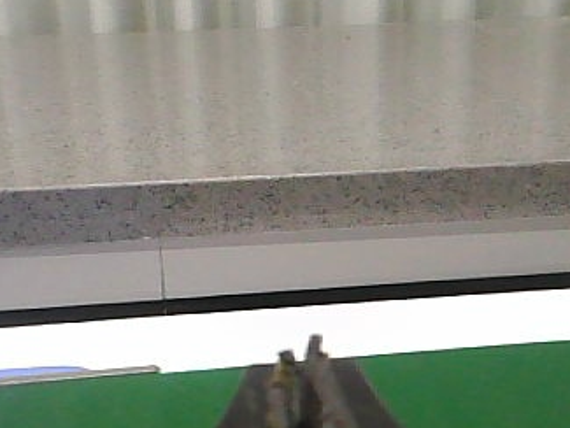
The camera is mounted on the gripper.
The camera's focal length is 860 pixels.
- real distance point (x=346, y=209) to point (x=327, y=153): 4.7 centimeters.
- point (x=209, y=242) z distance from camera: 56.6 centimeters.
- point (x=327, y=153) observed depth: 58.5 centimeters.
